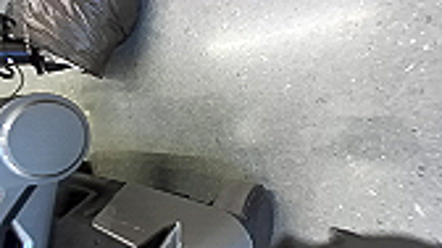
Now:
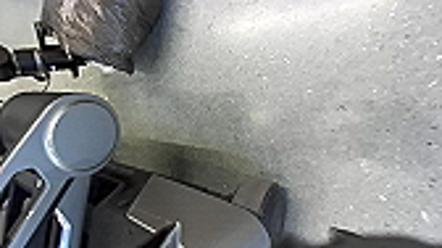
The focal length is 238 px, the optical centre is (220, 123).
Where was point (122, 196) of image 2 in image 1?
[91, 205]
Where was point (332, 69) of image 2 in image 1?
[309, 63]
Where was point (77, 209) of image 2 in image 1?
[40, 222]
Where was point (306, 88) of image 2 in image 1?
[285, 83]
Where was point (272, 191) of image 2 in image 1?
[255, 193]
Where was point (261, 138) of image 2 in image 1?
[243, 139]
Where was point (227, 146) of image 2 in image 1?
[209, 151]
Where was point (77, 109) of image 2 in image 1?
[36, 109]
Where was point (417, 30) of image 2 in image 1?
[388, 15]
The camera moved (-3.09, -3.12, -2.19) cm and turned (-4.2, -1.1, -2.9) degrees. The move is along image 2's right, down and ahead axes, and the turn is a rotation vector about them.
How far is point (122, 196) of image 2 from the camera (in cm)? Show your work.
Match in image 1: (91, 205)
Lens distortion: small
Without the rotation = (91, 205) rotated by (4.2, 1.1, 2.9) degrees = (96, 179)
Shift in x = 96 - 122 = -26 px
Pixels from centre = 96 - 220 = -124 px
Depth = (focal length · move right - pixels from centre · move ahead) / shift = (238 · (-3.09) - (-124) · (-2.19)) / (-26) = (-735.42 - 271.56) / (-26) = -1006.98 / (-26) = 38.7 cm
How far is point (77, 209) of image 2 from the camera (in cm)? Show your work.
Match in image 1: (40, 222)
Lens distortion: small
Without the rotation = (40, 222) rotated by (4.2, 1.1, 2.9) degrees = (47, 192)
Shift in x = 47 - 77 = -30 px
Pixels from centre = 47 - 220 = -173 px
Depth = (focal length · move right - pixels from centre · move ahead) / shift = (238 · (-3.09) - (-173) · (-2.19)) / (-30) = (-735.42 - 378.87) / (-30) = -1114.29 / (-30) = 37.1 cm
